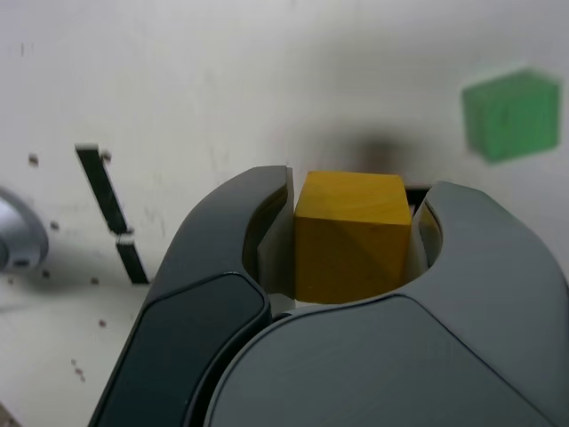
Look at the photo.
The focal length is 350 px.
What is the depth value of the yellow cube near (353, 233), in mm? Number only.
108
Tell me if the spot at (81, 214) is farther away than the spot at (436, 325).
yep
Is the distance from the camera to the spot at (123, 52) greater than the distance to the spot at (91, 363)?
nope
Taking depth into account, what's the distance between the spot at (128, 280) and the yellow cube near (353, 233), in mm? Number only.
305
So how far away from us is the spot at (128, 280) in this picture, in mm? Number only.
349
